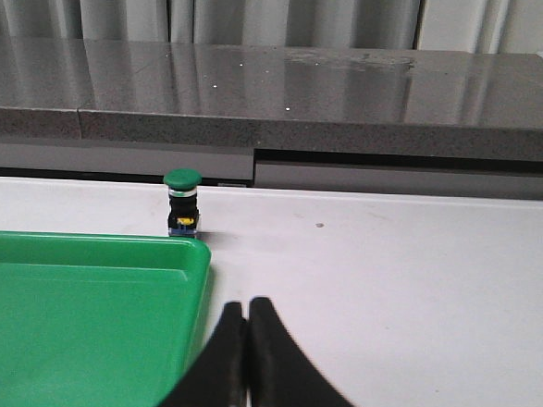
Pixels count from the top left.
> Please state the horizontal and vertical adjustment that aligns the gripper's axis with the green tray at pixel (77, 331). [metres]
To line the gripper up with the green tray at pixel (77, 331) in its own frame, it should move 0.138 metres left and 0.149 metres down.
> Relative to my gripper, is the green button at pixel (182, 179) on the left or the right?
The green button at pixel (182, 179) is positioned to the gripper's left.
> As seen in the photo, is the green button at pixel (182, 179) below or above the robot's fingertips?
The green button at pixel (182, 179) appears above the robot's fingertips in the photo.
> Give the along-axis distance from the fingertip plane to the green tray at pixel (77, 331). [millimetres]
Ignoring sideways offset, the green tray at pixel (77, 331) is ahead of the fingertips along the tool axis by 211 millimetres.
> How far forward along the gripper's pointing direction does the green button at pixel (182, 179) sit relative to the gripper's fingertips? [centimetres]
In the pointing direction, the distance still to close between the jaws and the green button at pixel (182, 179) is 32.8 centimetres.
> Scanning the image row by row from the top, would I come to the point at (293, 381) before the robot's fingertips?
No.
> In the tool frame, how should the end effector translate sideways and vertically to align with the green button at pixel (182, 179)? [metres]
To center the green button at pixel (182, 179) on the tool axis, the gripper moves 0.065 metres left and 0.057 metres down.
